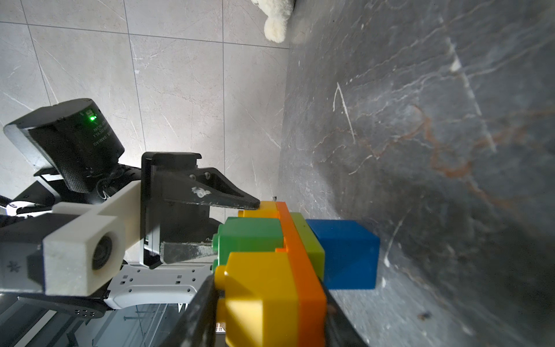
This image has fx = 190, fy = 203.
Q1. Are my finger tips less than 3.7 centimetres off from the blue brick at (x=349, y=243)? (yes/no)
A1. No.

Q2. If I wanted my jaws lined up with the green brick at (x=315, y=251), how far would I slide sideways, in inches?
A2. Right 0.9 inches.

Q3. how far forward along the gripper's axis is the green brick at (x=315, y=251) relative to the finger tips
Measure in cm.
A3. 1.0 centimetres.

